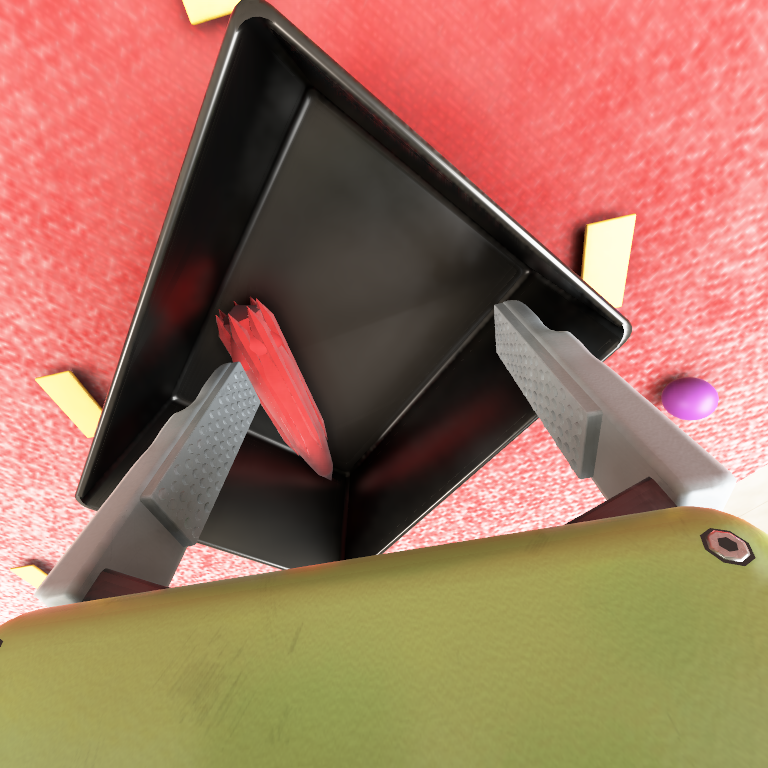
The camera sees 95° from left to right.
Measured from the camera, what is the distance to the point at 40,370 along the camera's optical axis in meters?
0.199

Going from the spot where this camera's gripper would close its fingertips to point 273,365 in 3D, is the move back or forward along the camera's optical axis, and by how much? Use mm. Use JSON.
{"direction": "forward", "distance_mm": 25}

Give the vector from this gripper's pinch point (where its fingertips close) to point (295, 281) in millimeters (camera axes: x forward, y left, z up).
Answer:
(26, 37, 39)

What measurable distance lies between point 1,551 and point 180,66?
38.8 centimetres

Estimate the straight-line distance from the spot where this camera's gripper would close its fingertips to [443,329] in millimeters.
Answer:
60

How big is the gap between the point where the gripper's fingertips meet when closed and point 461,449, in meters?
0.057

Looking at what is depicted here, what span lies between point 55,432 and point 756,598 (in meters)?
0.312

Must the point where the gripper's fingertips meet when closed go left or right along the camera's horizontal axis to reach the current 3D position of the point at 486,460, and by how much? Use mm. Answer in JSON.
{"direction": "right", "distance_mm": 47}

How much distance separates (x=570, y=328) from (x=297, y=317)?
5.00 inches

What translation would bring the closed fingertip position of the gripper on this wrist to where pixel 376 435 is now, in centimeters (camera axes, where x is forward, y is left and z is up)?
(8.2, -0.1, -4.5)

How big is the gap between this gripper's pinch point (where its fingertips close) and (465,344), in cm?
7.0

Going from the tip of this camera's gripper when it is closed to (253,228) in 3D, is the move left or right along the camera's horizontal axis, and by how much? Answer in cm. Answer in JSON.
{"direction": "left", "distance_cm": 5.3}

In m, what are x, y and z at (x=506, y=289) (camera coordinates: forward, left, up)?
(0.177, -0.062, 0.048)

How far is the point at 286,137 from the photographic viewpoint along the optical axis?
140 millimetres

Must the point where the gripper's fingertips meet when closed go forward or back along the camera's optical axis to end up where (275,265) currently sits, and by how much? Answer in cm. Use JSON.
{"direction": "forward", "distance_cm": 2.2}

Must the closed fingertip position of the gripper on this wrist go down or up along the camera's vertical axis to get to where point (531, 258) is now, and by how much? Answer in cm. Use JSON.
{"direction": "up", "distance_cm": 3.1}

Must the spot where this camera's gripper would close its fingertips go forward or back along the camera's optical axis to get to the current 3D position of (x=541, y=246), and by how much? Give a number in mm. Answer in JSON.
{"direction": "back", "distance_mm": 52}

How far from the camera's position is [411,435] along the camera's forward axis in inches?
7.75

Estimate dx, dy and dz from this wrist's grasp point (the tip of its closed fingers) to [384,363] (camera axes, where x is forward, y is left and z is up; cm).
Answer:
(5.3, -0.7, 0.0)

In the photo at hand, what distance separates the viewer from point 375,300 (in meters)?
0.178
